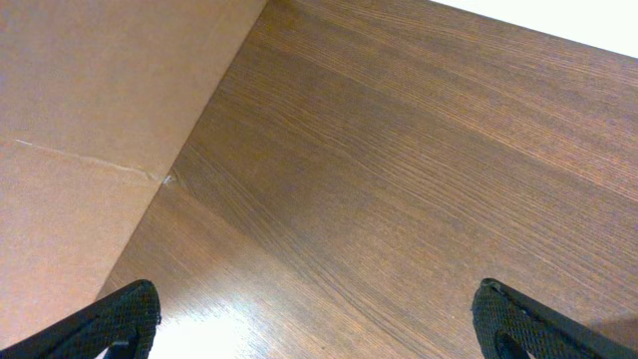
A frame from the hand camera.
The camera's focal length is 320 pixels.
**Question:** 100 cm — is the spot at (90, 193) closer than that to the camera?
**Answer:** yes

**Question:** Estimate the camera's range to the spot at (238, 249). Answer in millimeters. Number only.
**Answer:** 473

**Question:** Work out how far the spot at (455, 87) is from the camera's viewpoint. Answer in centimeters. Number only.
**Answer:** 41.9

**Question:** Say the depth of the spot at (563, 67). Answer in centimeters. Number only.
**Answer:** 38.3

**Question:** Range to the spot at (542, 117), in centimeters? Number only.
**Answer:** 38.0

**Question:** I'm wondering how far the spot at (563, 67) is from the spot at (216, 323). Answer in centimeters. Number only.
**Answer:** 56.3

